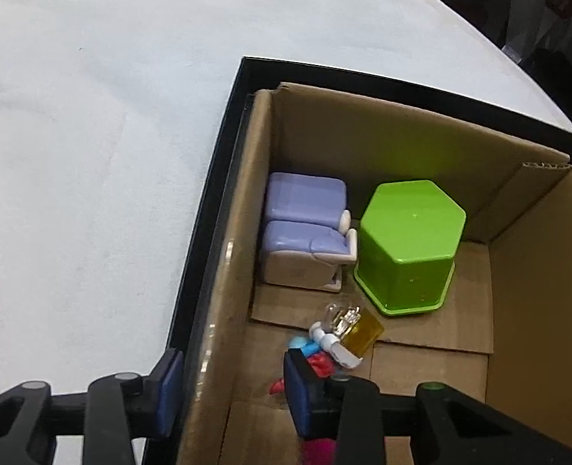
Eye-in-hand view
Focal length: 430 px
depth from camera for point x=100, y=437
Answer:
67 millimetres
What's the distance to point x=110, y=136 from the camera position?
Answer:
258 millimetres
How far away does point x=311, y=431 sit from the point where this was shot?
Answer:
96 millimetres
